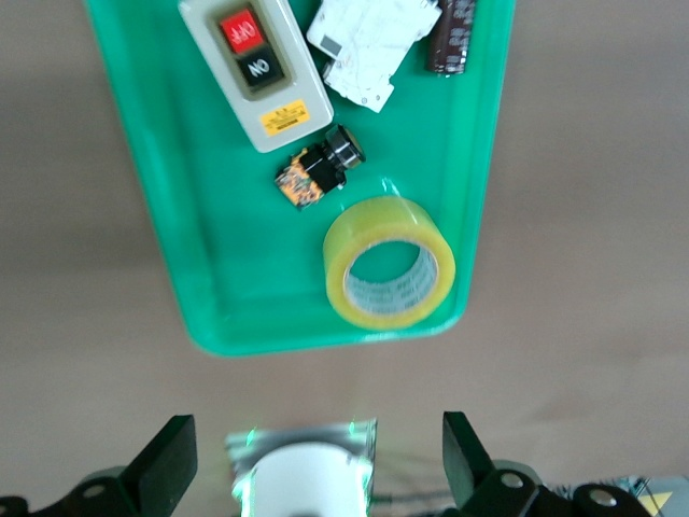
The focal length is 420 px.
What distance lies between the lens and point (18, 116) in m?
0.291

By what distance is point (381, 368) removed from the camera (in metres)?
0.483

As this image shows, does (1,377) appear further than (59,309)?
Yes

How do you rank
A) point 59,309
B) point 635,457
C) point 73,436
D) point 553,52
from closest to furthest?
point 553,52 → point 59,309 → point 73,436 → point 635,457

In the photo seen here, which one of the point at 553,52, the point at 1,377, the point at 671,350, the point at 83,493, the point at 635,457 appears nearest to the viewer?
the point at 83,493

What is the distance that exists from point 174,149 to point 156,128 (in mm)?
21

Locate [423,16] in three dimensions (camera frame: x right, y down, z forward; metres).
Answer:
(0.049, -0.158, 0.266)

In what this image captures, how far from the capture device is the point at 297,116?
267 mm

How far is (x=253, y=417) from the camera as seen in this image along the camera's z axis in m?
0.499

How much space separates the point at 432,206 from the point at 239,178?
0.168 meters

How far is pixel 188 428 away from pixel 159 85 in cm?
24.0

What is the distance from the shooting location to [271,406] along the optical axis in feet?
1.617

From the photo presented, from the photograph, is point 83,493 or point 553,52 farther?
point 553,52

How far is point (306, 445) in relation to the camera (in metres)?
0.537

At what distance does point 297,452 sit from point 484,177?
0.406m

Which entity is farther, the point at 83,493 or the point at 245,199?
the point at 245,199

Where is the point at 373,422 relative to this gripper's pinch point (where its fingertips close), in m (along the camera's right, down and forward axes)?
(0.043, 0.143, 0.372)

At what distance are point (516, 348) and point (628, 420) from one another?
284mm

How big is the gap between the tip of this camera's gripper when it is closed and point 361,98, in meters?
0.216

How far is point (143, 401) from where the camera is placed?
0.461 m

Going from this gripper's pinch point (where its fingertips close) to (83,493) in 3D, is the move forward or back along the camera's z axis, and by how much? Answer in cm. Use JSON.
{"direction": "back", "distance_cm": 6.3}

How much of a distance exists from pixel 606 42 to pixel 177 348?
1.527ft

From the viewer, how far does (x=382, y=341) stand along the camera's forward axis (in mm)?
459

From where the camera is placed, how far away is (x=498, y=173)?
0.366 m

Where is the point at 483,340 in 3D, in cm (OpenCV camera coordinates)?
(15.7, 9.0, 48.0)

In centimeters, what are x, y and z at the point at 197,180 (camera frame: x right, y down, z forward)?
(-12.0, -6.6, 33.1)

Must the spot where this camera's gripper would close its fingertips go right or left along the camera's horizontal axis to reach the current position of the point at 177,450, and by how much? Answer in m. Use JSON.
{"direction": "left", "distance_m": 0.045}
